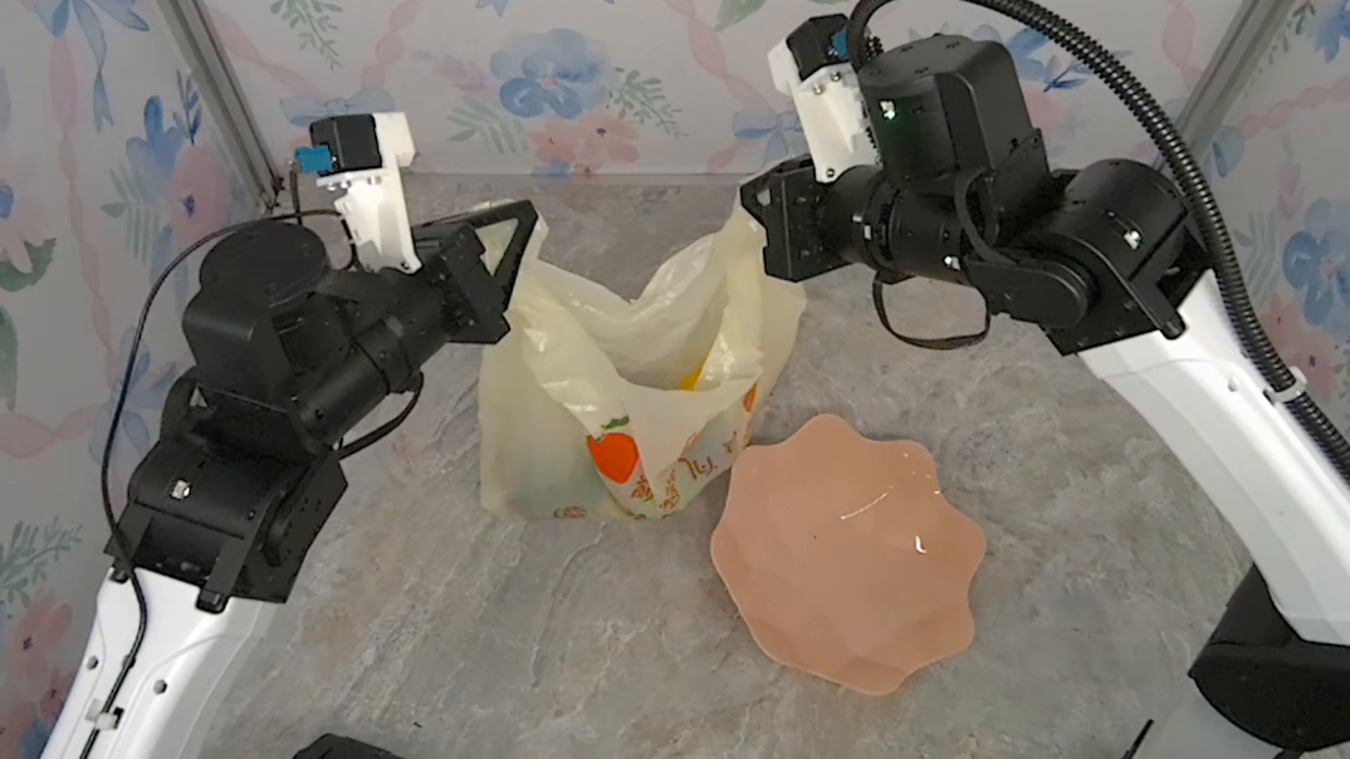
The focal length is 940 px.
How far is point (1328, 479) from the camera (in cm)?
41.7
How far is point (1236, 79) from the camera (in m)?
1.12
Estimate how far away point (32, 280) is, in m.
0.81
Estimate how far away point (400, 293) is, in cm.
52.1
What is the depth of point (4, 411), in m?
0.77
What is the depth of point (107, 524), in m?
0.43
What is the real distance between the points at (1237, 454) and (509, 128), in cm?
96.8
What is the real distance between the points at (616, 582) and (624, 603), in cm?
2.2
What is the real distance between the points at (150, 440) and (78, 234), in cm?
25.0
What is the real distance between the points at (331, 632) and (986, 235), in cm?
71.7
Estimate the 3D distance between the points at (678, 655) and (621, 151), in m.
0.66
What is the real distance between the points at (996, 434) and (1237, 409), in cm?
61.4
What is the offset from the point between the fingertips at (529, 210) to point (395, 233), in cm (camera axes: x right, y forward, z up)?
-6.3, -8.7, -1.9
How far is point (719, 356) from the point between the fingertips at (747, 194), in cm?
16.3
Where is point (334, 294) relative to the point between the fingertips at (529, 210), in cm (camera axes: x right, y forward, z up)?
-7.1, -16.1, -5.2
